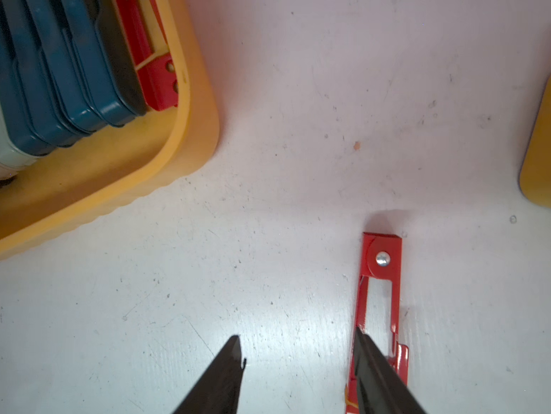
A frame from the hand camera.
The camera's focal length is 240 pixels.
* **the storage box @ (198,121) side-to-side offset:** left by 3 in
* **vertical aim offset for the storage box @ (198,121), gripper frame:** up by 3 in
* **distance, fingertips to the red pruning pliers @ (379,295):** 5 in
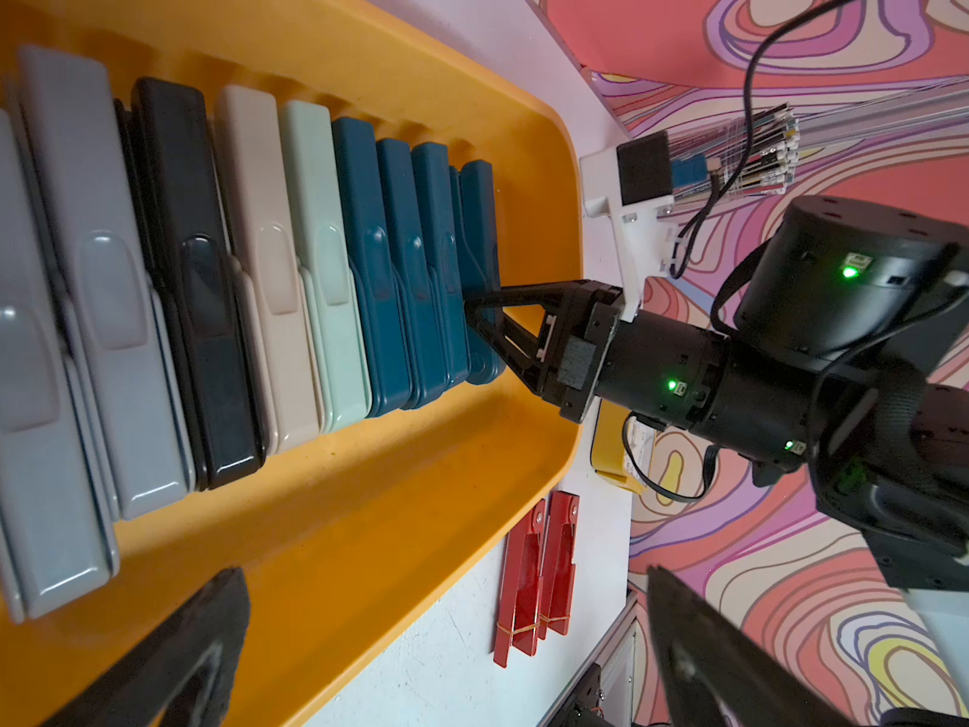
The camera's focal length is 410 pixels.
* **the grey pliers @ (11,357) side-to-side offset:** left by 5 in
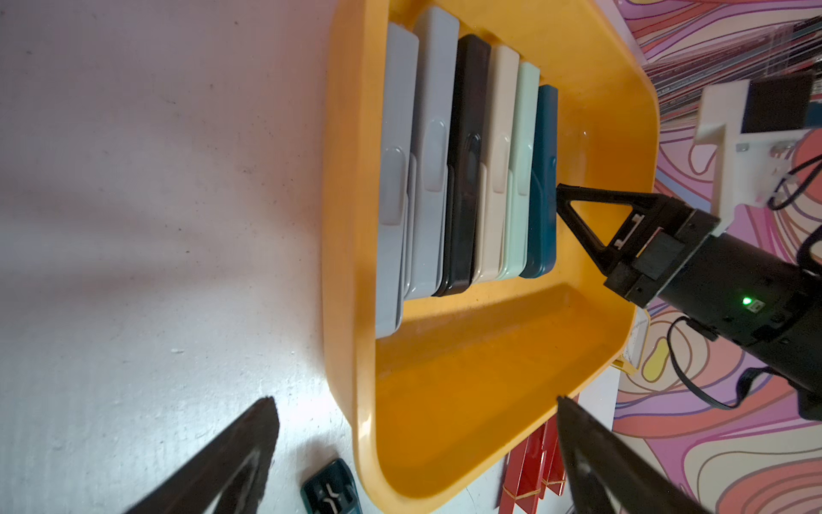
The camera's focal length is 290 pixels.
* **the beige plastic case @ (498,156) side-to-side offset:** right by 2 in
